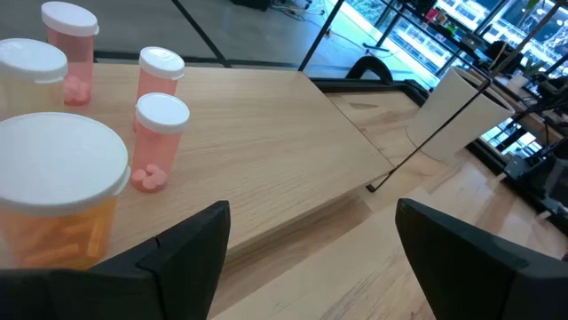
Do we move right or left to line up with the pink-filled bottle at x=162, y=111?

left

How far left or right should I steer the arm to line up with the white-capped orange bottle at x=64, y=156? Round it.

left 9 centimeters

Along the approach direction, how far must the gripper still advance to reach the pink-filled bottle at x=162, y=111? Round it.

5 centimeters

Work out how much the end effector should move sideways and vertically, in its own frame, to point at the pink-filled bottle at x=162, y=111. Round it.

left 7 centimeters / up 3 centimeters

